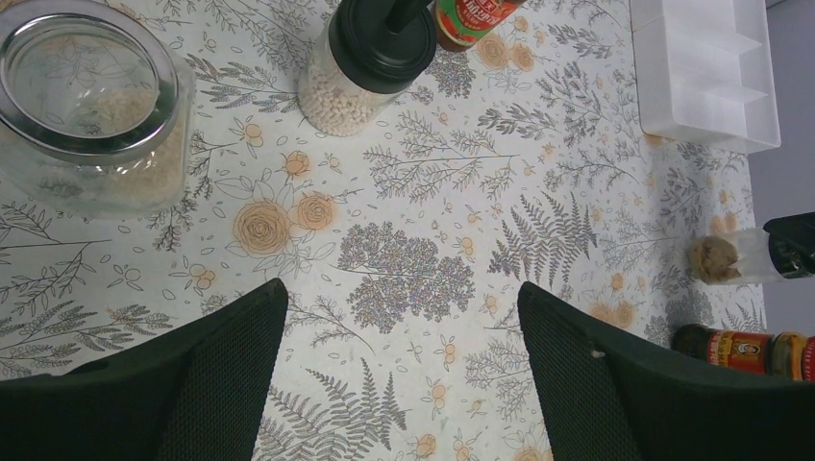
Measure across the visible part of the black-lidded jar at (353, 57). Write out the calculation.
Actual span ≈ 6.0 cm
Endpoints: (320, 37), (405, 89)
Span in the image = √((405 - 320)² + (89 - 37)²) = 100 px
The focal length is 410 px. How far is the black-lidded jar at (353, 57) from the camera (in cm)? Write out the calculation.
Distance from the camera = focal length · actual span / span in the image = 410 · 6.0 / 100 = 24.6 cm
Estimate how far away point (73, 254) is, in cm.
24.6
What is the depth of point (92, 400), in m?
0.056
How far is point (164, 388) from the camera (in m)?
0.073
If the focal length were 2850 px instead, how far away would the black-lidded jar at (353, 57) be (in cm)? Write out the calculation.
Distance from the camera = focal length · actual span / span in the image = 2850 · 6.0 / 100 = 171.0 cm
